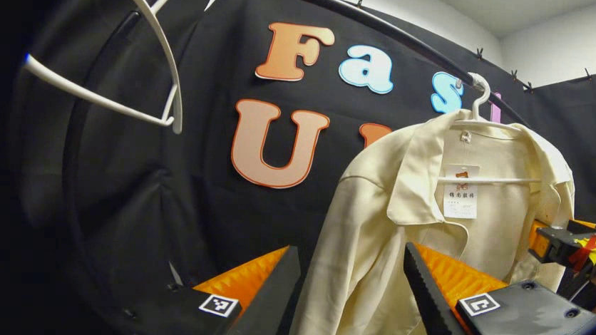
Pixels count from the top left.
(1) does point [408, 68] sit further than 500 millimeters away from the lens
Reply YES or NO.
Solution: YES
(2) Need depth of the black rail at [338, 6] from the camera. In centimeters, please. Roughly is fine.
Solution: About 18 centimeters
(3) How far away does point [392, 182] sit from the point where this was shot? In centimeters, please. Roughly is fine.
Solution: About 26 centimeters
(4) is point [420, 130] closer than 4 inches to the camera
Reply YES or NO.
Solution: NO
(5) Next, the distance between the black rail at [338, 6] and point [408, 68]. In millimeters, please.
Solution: About 782 millimeters
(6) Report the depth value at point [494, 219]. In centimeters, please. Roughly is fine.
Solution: About 22 centimeters
